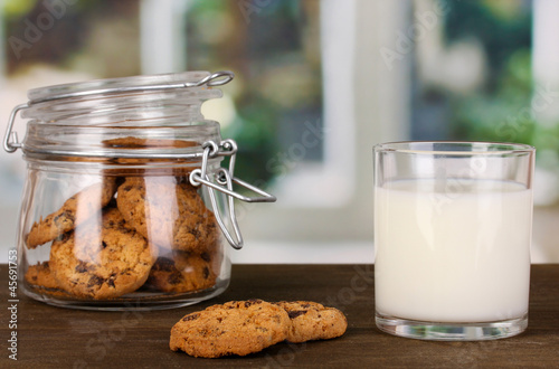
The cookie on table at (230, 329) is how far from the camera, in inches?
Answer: About 19.0 in
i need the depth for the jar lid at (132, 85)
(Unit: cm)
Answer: About 56.5 cm
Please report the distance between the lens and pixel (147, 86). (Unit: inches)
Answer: About 22.2 in
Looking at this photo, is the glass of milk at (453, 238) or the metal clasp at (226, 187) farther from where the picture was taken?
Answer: The metal clasp
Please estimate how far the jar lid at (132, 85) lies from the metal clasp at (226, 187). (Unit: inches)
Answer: About 3.6 in
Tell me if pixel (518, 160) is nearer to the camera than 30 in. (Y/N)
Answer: Y
